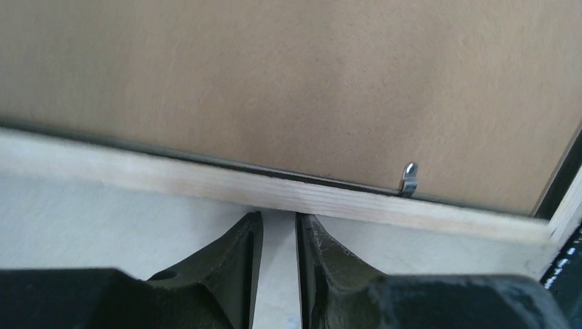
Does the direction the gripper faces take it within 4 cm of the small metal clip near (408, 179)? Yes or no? no
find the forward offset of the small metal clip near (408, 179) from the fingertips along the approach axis roughly 2.7 cm
